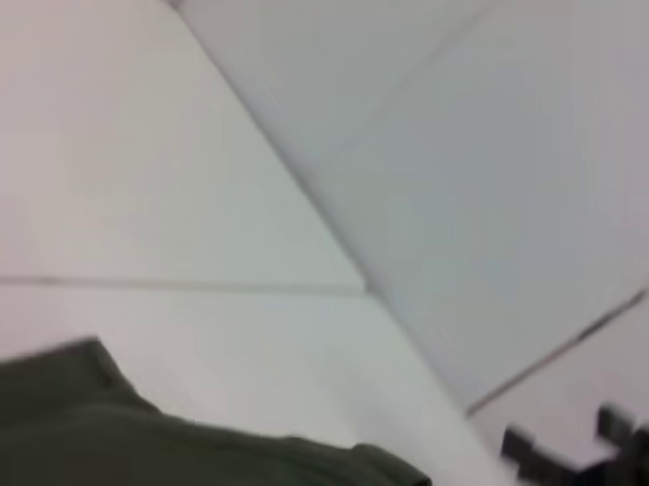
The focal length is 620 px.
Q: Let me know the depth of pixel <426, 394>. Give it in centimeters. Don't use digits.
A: Seventy-two centimetres
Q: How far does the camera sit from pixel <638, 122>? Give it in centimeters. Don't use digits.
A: Sixty-six centimetres
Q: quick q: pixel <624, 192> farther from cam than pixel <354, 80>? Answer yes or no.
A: No
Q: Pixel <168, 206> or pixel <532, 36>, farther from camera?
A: Pixel <532, 36>
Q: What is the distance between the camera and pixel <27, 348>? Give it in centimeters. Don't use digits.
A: Thirty-four centimetres
